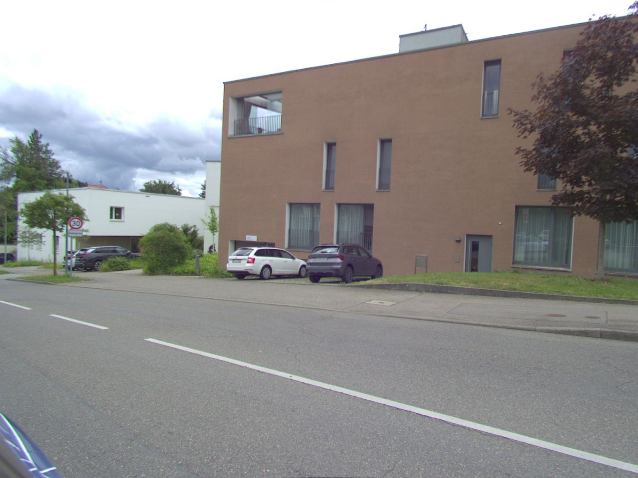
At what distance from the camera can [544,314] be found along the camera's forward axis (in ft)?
28.8

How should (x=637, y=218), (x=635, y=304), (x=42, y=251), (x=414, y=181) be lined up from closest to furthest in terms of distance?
(x=635, y=304) → (x=637, y=218) → (x=414, y=181) → (x=42, y=251)

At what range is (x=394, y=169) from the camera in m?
19.6

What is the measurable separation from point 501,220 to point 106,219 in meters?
38.3

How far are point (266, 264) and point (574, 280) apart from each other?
11796 mm

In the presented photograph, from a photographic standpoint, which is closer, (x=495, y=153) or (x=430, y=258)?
(x=495, y=153)

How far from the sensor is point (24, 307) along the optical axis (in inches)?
505

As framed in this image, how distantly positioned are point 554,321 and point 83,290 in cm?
1911

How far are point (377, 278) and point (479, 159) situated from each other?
6952 mm

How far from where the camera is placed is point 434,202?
18.7m

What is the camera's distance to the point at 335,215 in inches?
837

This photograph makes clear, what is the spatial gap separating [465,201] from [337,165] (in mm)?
6797

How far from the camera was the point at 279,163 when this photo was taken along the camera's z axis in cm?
2292

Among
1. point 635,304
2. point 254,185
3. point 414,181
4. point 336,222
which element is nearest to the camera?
point 635,304

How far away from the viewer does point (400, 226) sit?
19.5 metres

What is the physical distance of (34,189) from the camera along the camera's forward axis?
61.8 metres

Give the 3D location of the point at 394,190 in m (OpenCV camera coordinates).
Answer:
(3.77, -2.35, 19.62)

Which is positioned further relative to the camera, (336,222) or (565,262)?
(336,222)

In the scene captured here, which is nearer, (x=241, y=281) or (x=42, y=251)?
(x=241, y=281)

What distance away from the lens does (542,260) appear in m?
17.0

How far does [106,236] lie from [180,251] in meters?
23.0

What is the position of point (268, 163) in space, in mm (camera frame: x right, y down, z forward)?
(-2951, -4278, 23331)

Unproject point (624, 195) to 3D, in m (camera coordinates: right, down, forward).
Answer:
(7.91, -1.10, 10.06)
